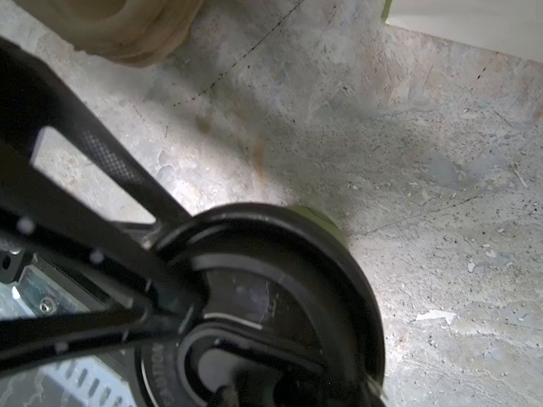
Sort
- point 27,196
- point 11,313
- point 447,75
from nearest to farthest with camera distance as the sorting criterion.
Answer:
point 27,196 → point 447,75 → point 11,313

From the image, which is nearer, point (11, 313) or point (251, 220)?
point (251, 220)

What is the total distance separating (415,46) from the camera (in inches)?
7.26

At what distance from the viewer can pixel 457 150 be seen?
0.184 meters

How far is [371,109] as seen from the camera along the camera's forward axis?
0.193 meters

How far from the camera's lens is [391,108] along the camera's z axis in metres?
0.191

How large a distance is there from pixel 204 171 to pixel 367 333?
15.6 cm

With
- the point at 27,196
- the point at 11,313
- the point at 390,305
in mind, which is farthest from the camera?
the point at 11,313

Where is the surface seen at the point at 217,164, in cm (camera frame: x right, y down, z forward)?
(-3.4, -2.4, 22.1)

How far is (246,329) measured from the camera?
0.310ft

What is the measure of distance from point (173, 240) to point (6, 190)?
4.9 cm

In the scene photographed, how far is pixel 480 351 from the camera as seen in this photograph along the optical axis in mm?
193

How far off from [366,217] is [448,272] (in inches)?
2.25

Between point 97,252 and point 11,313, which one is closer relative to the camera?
point 97,252

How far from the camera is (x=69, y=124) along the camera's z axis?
117mm

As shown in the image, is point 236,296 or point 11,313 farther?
point 11,313

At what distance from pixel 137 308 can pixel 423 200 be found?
163 millimetres

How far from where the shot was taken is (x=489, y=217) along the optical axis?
0.184 m

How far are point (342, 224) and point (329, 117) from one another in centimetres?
6.1

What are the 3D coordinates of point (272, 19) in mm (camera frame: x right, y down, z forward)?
(2, -102, 202)

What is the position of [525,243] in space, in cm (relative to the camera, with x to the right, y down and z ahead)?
(14.5, 2.1, 18.1)

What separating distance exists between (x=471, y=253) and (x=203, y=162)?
17.3cm

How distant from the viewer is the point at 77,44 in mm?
157
